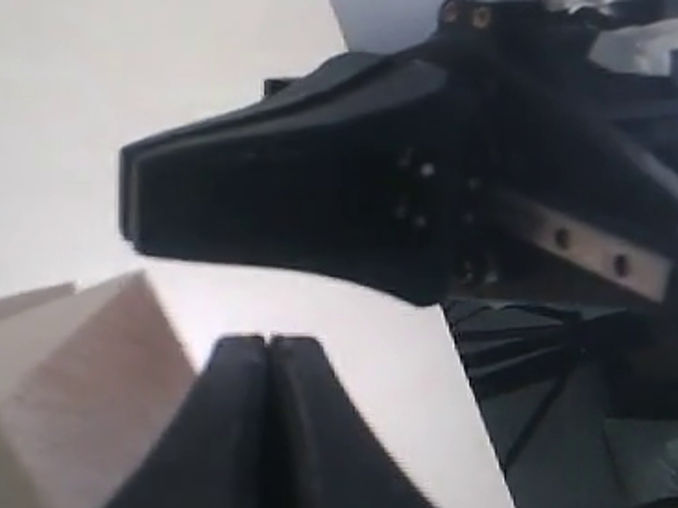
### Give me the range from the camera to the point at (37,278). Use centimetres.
44.6

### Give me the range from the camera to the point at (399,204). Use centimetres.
21.3

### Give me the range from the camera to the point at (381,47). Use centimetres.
126.4

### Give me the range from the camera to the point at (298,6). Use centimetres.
82.9

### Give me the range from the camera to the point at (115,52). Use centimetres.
55.9

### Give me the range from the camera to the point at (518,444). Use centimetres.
239.4

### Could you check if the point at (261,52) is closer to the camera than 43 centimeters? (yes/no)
no

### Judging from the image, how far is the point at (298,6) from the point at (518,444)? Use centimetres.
178.0

